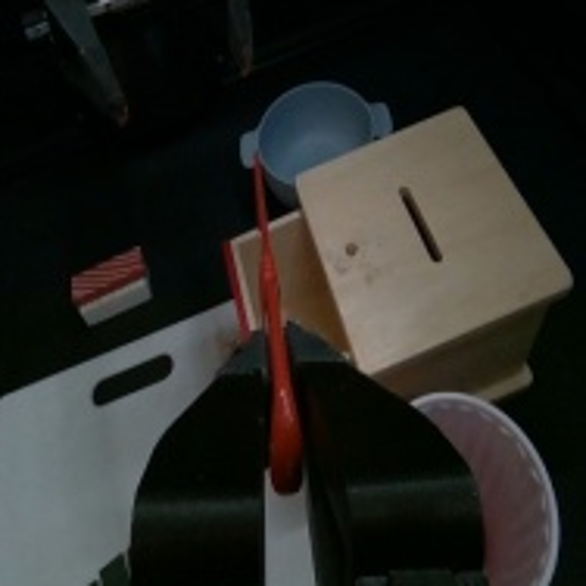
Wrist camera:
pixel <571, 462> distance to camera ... 36.5 centimetres
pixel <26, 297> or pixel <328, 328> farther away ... Pixel <26, 297>
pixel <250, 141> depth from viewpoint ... 53.7 centimetres
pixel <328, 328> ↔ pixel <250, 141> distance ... 20.4 centimetres
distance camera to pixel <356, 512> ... 7.2 centimetres
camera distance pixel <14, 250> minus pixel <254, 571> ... 44.9 centimetres
